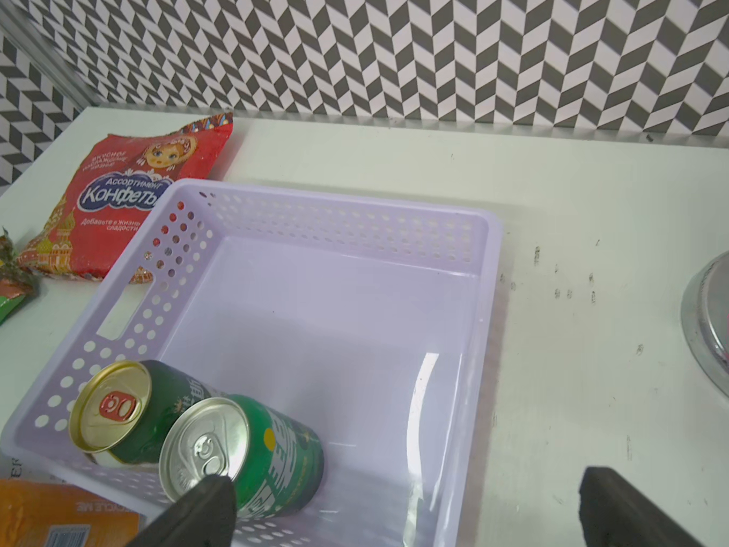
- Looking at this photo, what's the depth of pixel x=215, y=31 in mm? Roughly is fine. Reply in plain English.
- The camera is separated from pixel x=215, y=31 by 486 millimetres.
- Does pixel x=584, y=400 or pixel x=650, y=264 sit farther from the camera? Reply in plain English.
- Of the pair pixel x=584, y=400 and pixel x=650, y=264, the one farther out is pixel x=650, y=264.
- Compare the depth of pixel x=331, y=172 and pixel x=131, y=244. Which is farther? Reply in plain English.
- In terms of distance to the camera, between pixel x=331, y=172 and pixel x=131, y=244 the larger belongs to pixel x=331, y=172.
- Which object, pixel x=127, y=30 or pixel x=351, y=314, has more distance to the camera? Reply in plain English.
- Checking pixel x=127, y=30 against pixel x=351, y=314, the farther from the camera turns out to be pixel x=127, y=30.
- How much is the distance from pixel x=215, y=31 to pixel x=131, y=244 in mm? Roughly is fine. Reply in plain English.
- Between pixel x=215, y=31 and pixel x=131, y=244, the distance is 297 millimetres.
